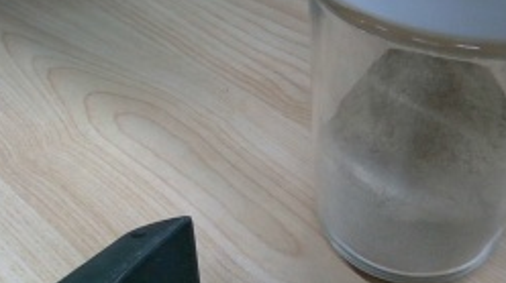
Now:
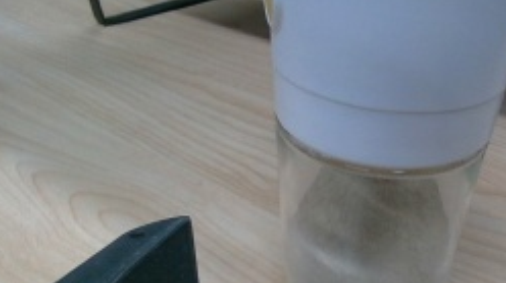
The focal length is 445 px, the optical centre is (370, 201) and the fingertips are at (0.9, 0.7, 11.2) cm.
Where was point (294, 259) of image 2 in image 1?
[327, 174]
